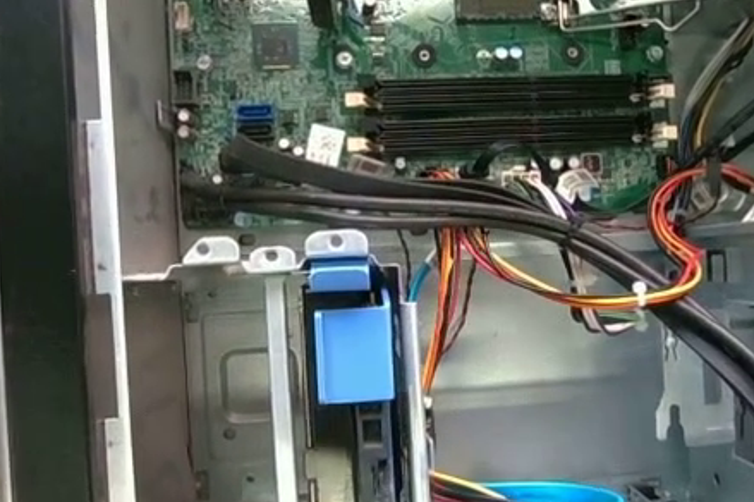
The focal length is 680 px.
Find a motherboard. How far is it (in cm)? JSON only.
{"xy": [363, 26], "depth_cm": 32.9}
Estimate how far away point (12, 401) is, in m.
0.17
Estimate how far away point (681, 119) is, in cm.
34.7
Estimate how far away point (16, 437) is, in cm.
16.5
